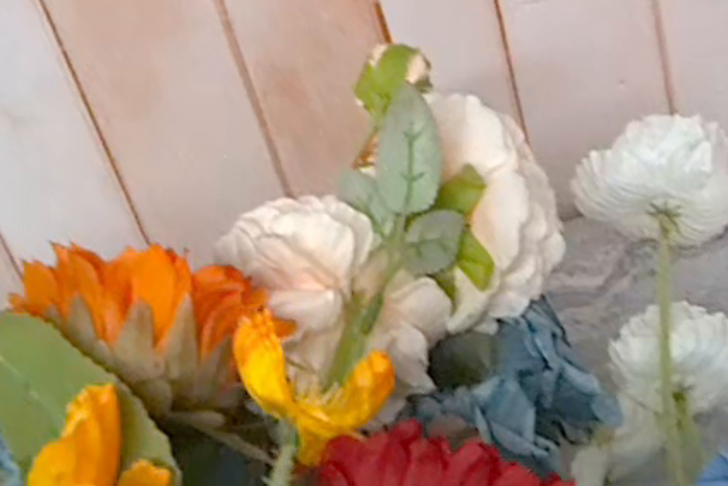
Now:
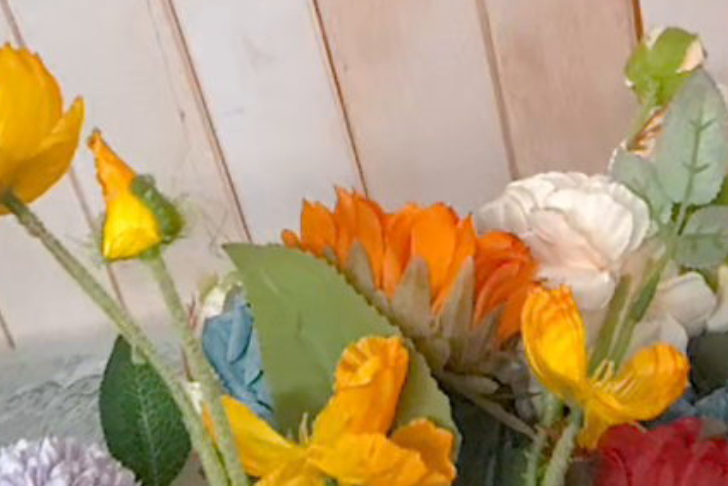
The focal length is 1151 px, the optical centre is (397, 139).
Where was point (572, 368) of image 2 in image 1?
[276, 388]
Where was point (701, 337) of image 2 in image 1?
[444, 340]
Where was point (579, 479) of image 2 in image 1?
out of view
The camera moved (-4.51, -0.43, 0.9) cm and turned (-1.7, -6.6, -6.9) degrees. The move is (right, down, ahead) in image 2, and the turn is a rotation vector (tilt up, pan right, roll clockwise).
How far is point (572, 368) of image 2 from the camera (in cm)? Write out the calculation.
In image 1: (276, 388)
Lens distortion: small, but non-square pixels can throw off triangulation
Estimated depth ≈ 27.6 cm
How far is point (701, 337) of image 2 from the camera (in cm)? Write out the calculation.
In image 1: (444, 340)
Lens distortion: small, but non-square pixels can throw off triangulation
Estimated depth ≈ 38.2 cm
